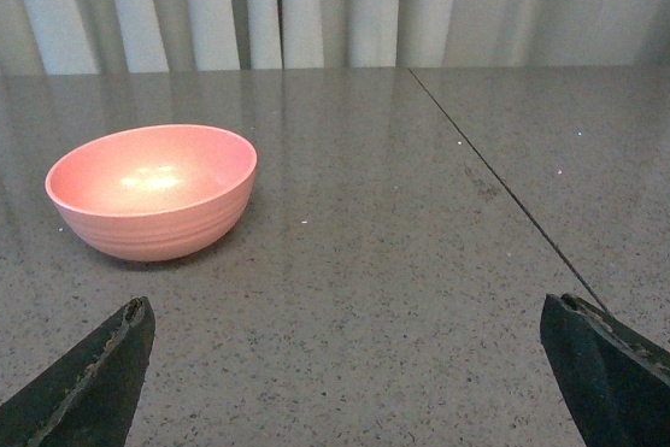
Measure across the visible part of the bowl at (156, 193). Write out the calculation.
True size ≈ 11.4 cm
Edges: (55, 203), (251, 183)
Size in the image = √((251 − 55)² + (203 − 183)²) = 197 px
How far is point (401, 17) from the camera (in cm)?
71.3
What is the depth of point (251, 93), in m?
0.622
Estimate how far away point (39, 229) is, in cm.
35.3
